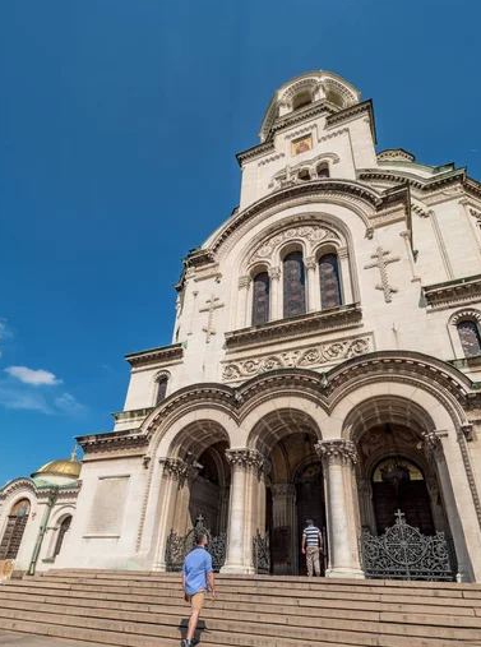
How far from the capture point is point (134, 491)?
50.9 ft

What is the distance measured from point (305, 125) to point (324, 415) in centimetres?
2205

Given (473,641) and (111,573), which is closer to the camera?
(473,641)

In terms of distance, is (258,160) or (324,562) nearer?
(324,562)

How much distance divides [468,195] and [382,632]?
2507 cm

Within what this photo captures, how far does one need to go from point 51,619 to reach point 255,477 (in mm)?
7125

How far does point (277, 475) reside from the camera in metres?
17.3

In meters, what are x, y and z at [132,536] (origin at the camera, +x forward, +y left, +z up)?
(14.60, 4.04, -7.93)

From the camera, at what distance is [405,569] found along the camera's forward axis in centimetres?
1078

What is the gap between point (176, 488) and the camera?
1556cm

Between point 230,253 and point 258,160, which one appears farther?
point 258,160

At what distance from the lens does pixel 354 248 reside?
59.5ft

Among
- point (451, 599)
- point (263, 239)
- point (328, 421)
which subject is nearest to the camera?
point (451, 599)

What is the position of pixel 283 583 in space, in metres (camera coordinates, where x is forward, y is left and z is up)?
(10.06, -1.12, -6.70)

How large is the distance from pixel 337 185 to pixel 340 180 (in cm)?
26

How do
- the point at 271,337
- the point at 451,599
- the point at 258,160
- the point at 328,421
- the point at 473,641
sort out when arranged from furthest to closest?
the point at 258,160 → the point at 271,337 → the point at 328,421 → the point at 451,599 → the point at 473,641

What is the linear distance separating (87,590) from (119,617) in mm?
3079

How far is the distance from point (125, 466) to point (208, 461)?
4134mm

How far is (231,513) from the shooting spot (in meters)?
13.4

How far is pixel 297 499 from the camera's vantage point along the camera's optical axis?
16900mm

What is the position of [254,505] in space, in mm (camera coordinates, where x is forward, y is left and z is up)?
(13668, -487, -6339)

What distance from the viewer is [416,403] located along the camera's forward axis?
12.5 metres

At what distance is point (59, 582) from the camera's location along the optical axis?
510 inches
